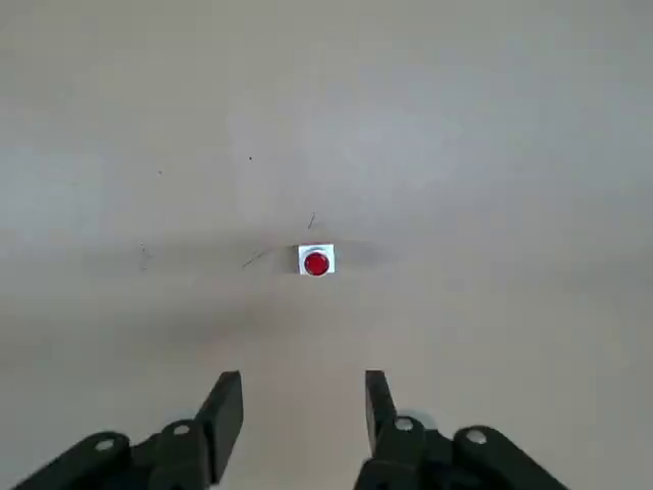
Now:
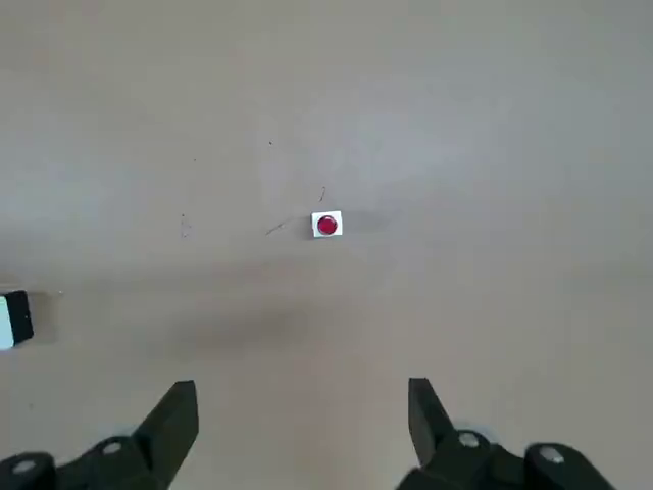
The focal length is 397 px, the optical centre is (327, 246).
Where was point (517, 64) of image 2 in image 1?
[544, 77]
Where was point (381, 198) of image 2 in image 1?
[380, 228]
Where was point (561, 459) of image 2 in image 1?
on the gripper
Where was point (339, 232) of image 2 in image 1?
[331, 270]
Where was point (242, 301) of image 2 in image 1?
[213, 345]
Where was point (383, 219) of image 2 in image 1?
[381, 253]
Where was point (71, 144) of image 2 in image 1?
[4, 152]
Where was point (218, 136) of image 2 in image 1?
[188, 149]
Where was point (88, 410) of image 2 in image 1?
[21, 472]
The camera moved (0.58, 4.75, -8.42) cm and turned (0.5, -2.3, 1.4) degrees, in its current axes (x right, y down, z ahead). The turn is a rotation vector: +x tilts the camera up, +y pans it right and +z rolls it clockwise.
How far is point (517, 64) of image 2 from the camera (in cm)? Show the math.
Match in image 1: (544, 77)
Lens distortion: small
With the camera's turn undone = (544, 77) rotated by (-0.5, 2.3, -1.4) degrees = (560, 72)
Disparity in x = 560 - 517 = 43 px
Pixels from centre = 560 - 327 = 233 px
Depth = (focal length * move right - pixels from centre * move ahead) / disparity = (397 * 0.58 - 233 * (-8.42)) / 43 = (230.26 - (-1961.86)) / 43 = 2192.12 / 43 = 51.0 cm
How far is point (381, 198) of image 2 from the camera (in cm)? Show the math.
Match in image 1: (380, 228)
Lens distortion: small
With the camera's turn undone = (380, 228) rotated by (-0.5, 2.3, -1.4) degrees = (396, 230)
Disparity in y = 230 - 198 = 32 px
Pixels from centre = 230 - 246 = -16 px
Depth = (focal length * move down - pixels from centre * move ahead) / disparity = (397 * 4.75 - (-16) * (-8.42)) / 32 = (1885.75 - 134.72) / 32 = 1751.03 / 32 = 54.7 cm
